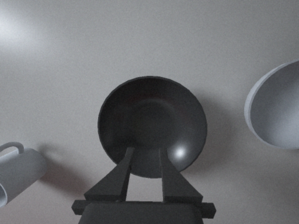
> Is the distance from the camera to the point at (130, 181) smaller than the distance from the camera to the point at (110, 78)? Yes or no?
no
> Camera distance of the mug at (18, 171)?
approximately 9.1 in
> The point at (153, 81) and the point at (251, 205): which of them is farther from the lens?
the point at (251, 205)
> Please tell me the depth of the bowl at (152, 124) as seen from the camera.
approximately 9.0 in
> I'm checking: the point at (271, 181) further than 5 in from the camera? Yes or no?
yes
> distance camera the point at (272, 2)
approximately 6.7 in
